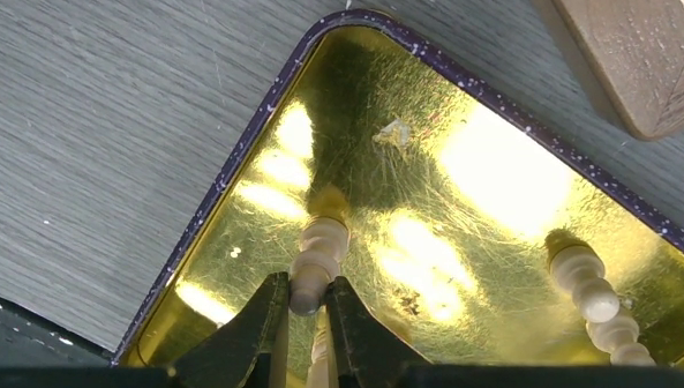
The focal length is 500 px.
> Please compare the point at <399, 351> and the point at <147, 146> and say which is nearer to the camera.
The point at <399, 351>
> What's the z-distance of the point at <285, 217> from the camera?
Around 17.9 cm
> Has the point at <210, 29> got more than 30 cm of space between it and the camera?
No
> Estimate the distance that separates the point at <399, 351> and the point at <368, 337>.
Around 0.8 cm
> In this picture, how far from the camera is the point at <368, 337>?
Around 9.2 cm
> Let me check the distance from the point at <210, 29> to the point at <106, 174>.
Around 6.7 cm
